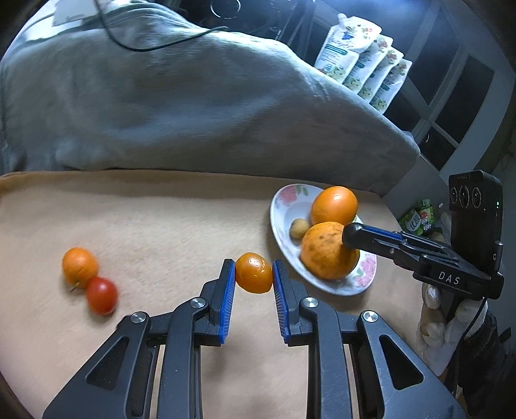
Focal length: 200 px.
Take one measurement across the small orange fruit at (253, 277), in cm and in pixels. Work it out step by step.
Actual size ≈ 2.5 cm
Edges: (253, 253), (253, 293)
Apparent size = 293 - 253 = 40 px
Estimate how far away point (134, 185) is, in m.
0.211
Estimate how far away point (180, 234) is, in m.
0.201
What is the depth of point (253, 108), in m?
0.195
